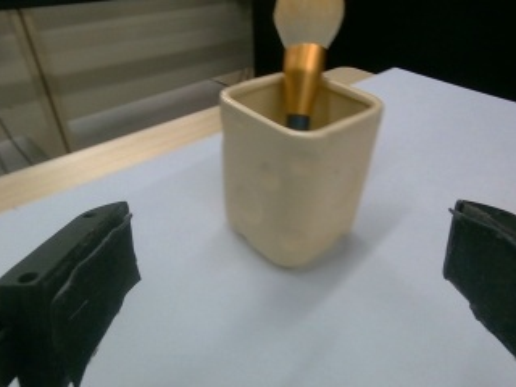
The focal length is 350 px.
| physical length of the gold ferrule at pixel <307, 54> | 0.045 meters |
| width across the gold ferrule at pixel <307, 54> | 0.023 meters |
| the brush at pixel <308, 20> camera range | 0.222 meters |
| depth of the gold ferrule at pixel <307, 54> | 0.227 meters |
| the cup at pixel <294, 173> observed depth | 0.192 meters |
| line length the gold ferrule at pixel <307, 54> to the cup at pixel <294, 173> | 0.088 meters |
